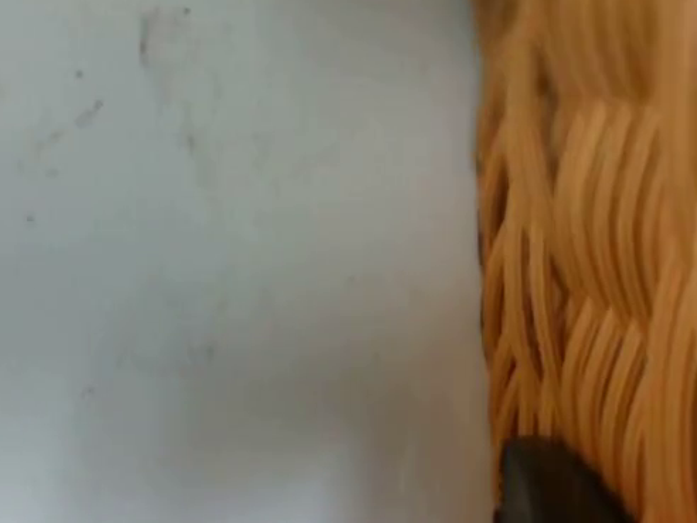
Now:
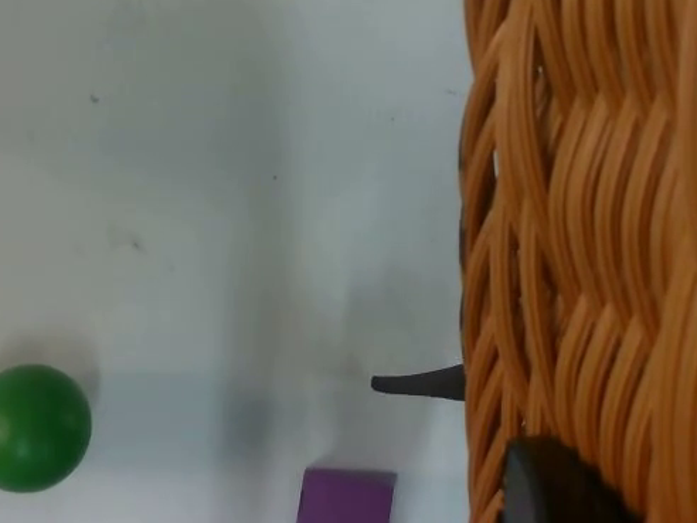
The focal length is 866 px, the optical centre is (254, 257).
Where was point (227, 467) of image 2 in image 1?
out of view
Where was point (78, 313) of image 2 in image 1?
out of view
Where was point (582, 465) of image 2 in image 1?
on the gripper
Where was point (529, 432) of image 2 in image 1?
on the gripper
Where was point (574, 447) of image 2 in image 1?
on the gripper
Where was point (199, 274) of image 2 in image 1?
out of view
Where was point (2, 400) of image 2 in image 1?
out of view
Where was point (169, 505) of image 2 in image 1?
out of view
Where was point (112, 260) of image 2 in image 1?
out of view
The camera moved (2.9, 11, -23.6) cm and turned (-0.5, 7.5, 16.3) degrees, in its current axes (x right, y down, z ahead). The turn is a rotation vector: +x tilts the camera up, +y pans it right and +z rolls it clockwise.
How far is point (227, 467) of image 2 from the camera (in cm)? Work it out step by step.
Match in image 1: out of view, so can't triangulate
Depth ≈ 37.7 cm
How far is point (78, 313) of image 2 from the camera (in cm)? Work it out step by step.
Match in image 1: out of view, so can't triangulate
Depth ≈ 33.9 cm
